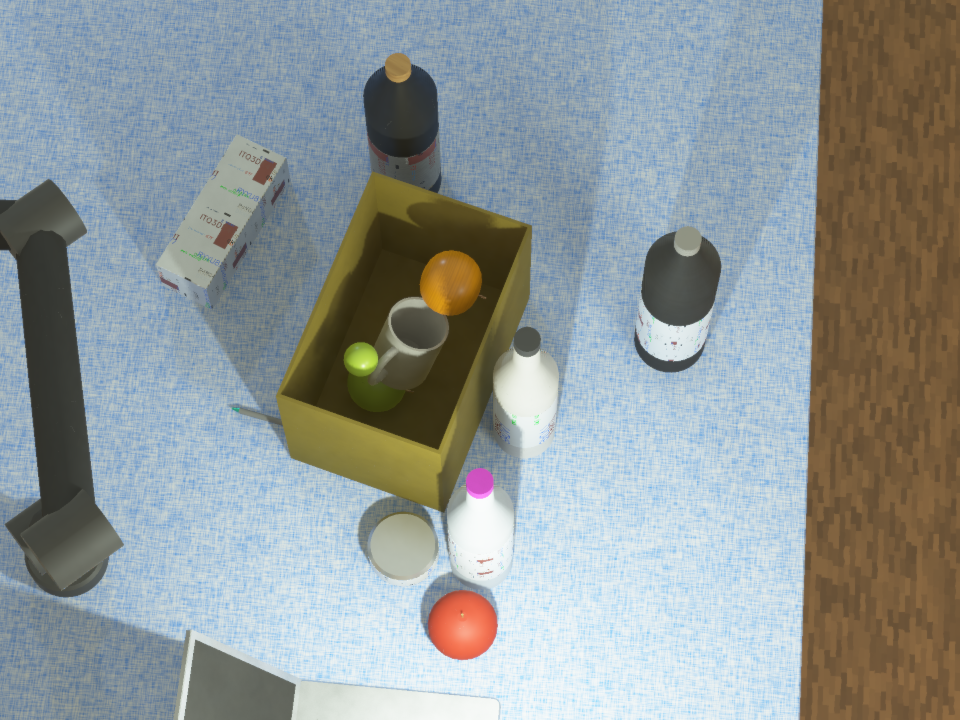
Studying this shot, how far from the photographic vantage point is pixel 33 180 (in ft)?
10.21

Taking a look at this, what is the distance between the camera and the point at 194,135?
10.279ft

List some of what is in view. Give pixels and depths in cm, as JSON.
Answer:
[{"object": "bottle", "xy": [480, 532], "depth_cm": 272.7}]

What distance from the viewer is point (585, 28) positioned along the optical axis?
125.39 inches

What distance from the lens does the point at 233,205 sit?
3.02 metres

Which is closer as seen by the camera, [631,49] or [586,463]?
[586,463]

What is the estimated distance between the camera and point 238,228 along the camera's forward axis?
3011mm

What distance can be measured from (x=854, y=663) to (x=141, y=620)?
1.37 m

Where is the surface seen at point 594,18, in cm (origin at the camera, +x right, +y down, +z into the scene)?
(14.9, -44.6, 319.0)

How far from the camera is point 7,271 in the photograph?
306.7 centimetres

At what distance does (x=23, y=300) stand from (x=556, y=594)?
0.73 m

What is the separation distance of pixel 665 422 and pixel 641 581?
0.669 ft

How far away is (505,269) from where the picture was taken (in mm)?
2985

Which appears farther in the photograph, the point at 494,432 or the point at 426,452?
the point at 494,432

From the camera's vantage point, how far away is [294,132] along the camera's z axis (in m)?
3.13

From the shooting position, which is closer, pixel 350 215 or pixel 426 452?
pixel 426 452

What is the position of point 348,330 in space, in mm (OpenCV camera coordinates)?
(-163, -37, 3033)

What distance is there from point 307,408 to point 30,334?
32.8 centimetres
